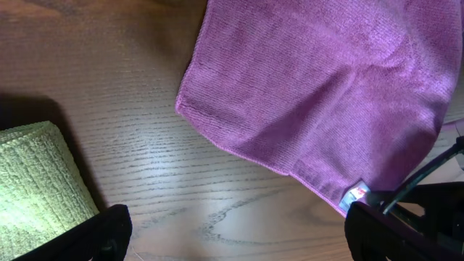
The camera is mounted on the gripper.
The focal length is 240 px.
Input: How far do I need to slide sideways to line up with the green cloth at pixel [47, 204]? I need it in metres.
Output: left: 0.135
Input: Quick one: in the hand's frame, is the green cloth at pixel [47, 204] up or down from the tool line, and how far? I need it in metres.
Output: down: 0.050
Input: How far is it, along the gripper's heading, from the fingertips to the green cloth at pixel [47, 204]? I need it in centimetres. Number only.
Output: 5.8
